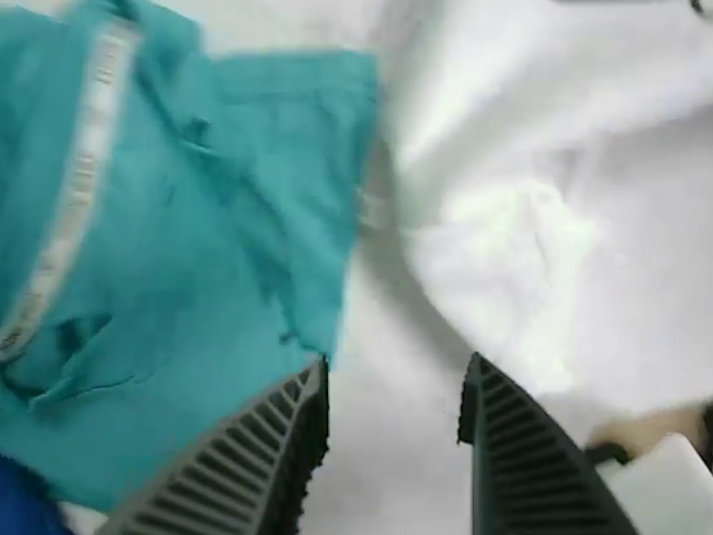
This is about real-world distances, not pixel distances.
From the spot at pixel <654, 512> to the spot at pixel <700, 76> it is 159 millimetres.
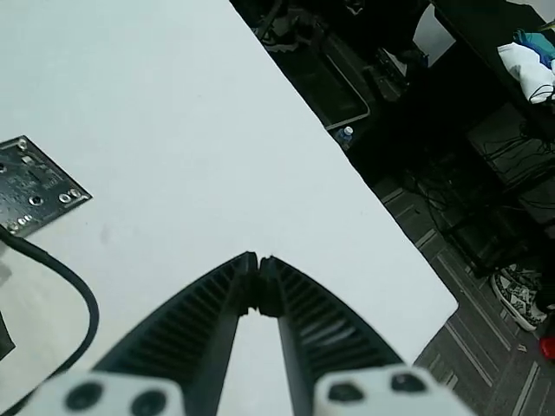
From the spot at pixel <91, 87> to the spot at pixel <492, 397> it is 1750 millimetres.
